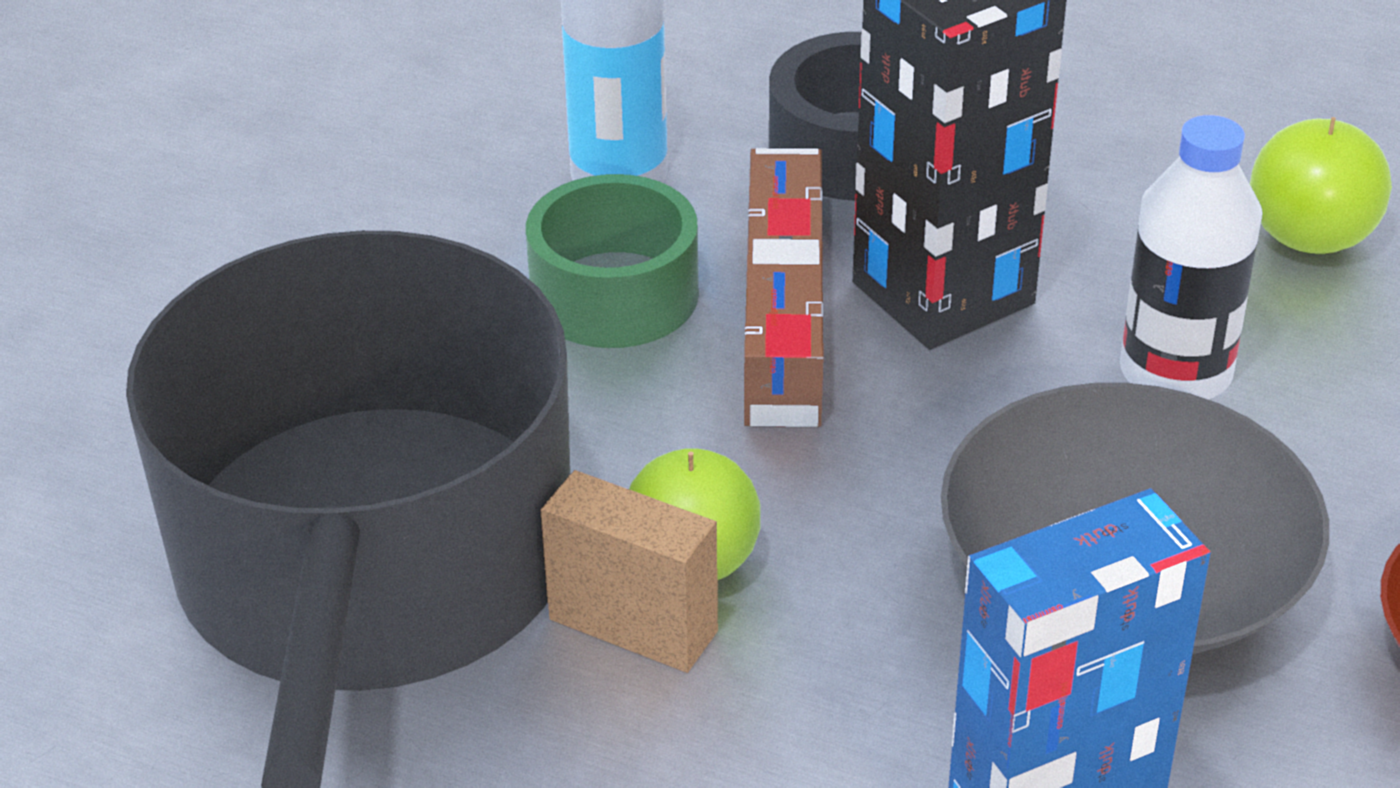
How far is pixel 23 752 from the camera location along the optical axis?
3.485 ft

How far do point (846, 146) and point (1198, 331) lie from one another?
0.247 metres

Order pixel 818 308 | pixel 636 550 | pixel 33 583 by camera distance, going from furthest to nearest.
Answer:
pixel 818 308
pixel 33 583
pixel 636 550

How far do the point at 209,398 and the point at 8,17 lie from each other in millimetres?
483

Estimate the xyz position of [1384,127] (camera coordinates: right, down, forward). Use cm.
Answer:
(40.8, -15.9, 141.8)

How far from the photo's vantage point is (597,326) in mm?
1262

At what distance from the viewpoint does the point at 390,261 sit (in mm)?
1169

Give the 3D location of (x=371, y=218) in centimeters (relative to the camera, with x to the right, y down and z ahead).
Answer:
(-18.8, -10.0, 136.1)

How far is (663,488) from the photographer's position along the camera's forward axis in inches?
43.45

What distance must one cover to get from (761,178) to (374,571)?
37.5 cm

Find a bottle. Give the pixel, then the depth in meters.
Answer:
(1192, 265), 1.174 meters

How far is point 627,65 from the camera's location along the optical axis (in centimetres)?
131.4

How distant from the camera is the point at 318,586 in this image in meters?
0.964

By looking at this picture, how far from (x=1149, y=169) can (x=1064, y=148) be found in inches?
2.04

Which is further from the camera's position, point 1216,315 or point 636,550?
point 1216,315

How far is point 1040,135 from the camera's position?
1216 mm

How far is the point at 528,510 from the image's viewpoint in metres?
1.073

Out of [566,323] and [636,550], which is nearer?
[636,550]
